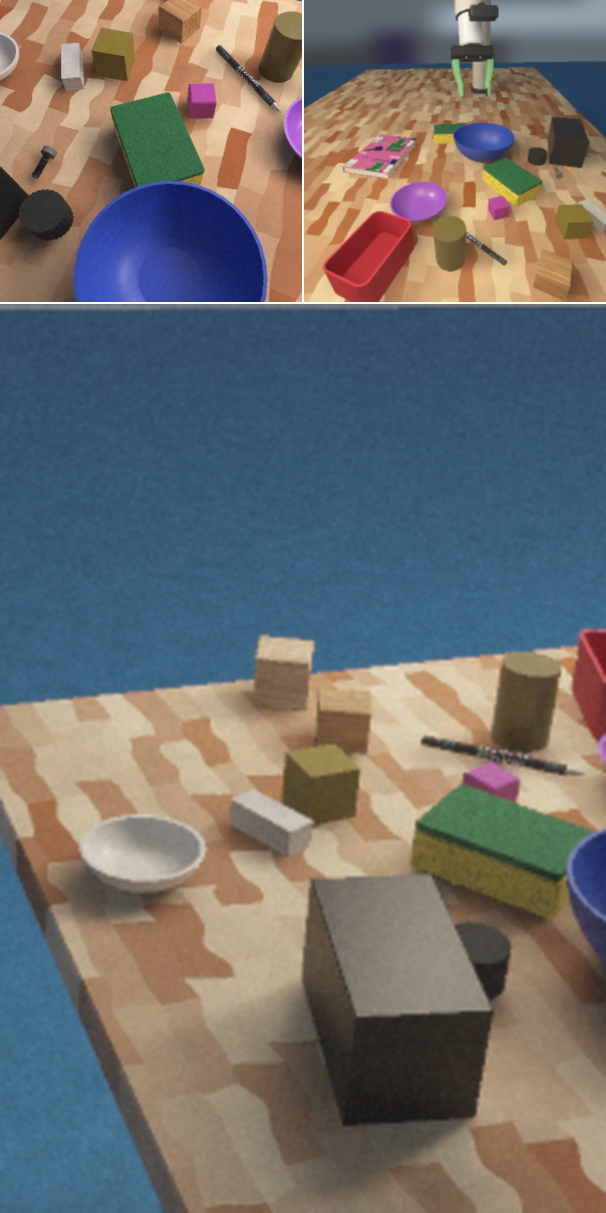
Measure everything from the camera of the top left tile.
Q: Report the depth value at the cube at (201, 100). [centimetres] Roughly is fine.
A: I'd estimate 36 centimetres.
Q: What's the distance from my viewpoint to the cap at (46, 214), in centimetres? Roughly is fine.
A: 29 centimetres.
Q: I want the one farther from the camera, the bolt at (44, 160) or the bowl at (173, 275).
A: I think the bolt.
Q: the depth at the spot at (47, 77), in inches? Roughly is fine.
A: The spot at (47, 77) sits about 16 inches away.
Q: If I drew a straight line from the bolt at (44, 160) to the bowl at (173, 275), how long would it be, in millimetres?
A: Looks like 180 millimetres.
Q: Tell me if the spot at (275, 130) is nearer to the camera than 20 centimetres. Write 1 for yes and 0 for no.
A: 0
